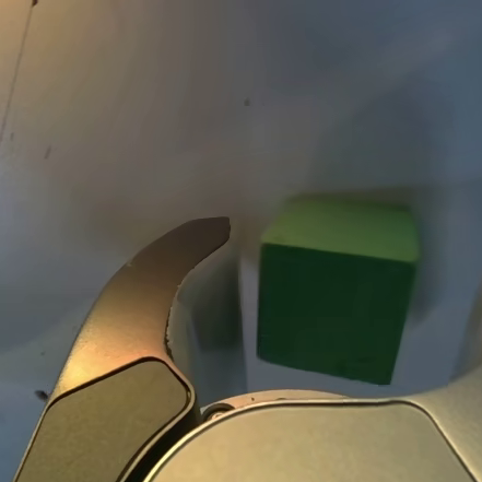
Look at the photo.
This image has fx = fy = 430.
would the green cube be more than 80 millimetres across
no
